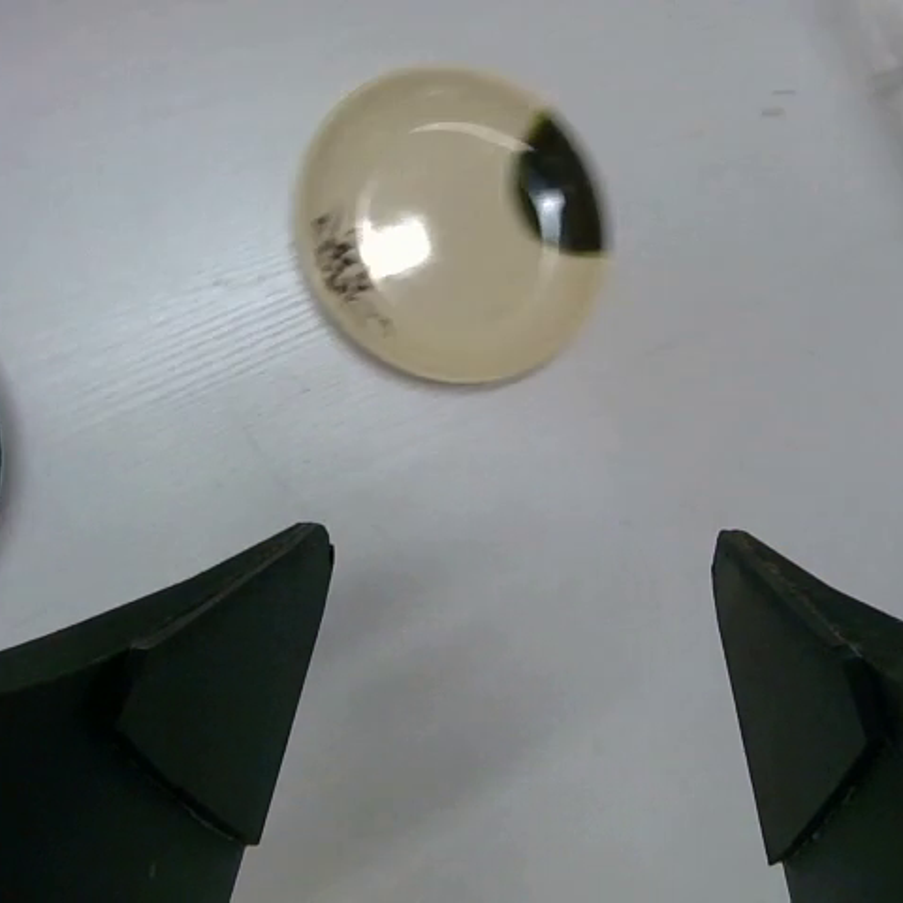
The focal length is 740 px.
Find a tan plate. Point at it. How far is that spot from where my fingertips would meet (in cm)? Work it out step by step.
Where the fingertips would meet: at (518, 541), depth ~ 14.9 cm
Tan plate: at (452, 236), depth ~ 36.7 cm
Ahead = object depth - fingertip depth = 36.7 - 14.9 = 21.8 cm
Right of the fingertips ~ -4.0 cm
Down from the fingertips ~ -12.7 cm
Straight-line distance = sqrt(ahead**2 + right**2 + down**2) = sqrt(21.8**2 + (-4.0)**2 + (-12.7)**2) = 25.5 cm
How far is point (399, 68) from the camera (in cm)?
35.8
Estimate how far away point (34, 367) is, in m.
0.307
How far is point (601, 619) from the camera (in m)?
0.397
